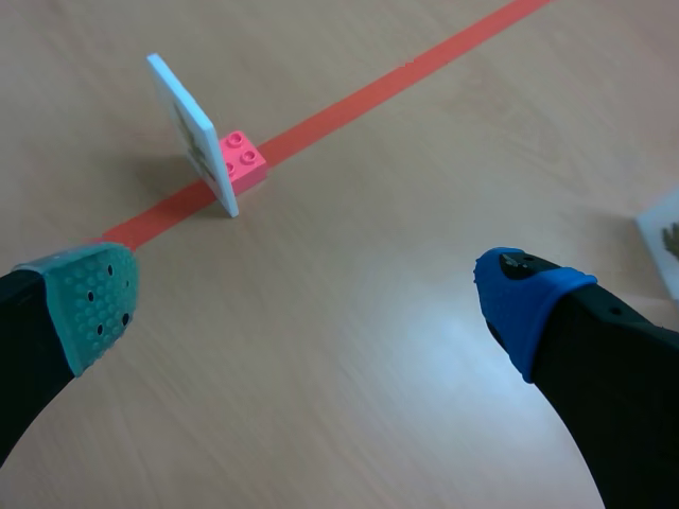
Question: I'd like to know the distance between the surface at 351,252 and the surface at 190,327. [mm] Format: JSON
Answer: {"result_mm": 112}

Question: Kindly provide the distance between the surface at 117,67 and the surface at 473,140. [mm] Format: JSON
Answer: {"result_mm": 280}

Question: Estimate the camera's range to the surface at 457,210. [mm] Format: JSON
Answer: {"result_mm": 300}

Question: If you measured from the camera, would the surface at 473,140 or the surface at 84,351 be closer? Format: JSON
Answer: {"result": "surface at 84,351"}

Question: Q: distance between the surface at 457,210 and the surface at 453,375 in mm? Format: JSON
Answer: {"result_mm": 116}

